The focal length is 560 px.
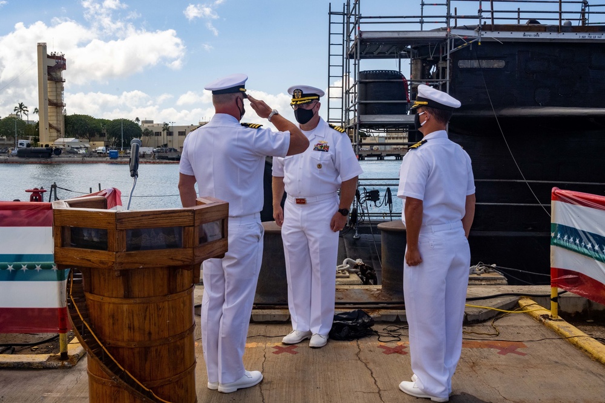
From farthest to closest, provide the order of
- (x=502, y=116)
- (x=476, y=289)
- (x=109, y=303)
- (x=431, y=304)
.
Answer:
1. (x=502, y=116)
2. (x=476, y=289)
3. (x=431, y=304)
4. (x=109, y=303)

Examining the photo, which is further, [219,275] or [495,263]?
[495,263]

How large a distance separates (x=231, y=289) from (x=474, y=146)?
8.35 metres

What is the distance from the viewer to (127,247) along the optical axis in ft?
7.77

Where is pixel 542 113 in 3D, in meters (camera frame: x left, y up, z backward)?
(-4.27, 1.56, -9.95)

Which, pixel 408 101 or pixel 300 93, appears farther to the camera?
pixel 408 101

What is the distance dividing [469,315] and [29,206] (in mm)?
3943

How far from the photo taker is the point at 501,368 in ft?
13.7

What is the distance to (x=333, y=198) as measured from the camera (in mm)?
4914

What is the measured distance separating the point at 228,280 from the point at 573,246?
129 inches

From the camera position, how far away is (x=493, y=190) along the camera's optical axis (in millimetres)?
11078

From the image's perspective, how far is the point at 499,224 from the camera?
37.1 ft

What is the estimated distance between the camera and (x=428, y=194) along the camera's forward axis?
12.1ft

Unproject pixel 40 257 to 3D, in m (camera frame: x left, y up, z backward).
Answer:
(2.06, -0.44, -4.41)

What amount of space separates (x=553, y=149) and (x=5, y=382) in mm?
9919

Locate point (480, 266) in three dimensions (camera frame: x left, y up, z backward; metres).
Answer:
(-2.37, -0.87, -7.45)

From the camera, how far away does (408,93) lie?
39.2ft

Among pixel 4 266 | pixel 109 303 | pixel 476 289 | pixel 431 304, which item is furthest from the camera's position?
pixel 476 289

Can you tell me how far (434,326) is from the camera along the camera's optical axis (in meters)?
3.67

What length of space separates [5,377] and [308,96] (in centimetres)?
322

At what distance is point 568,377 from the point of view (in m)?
4.00

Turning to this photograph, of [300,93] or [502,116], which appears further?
[502,116]

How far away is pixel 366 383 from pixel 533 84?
28.6ft
